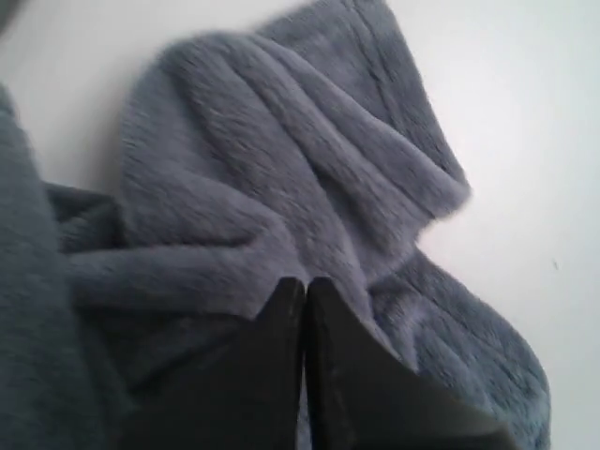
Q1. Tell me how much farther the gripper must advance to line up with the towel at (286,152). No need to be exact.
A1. approximately 84 mm

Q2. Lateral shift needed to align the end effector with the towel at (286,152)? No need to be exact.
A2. 6 mm to the left

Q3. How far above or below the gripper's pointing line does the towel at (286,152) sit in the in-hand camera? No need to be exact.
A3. 29 mm up

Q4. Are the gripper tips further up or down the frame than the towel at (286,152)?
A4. down

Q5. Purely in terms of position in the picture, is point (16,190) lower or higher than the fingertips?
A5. higher

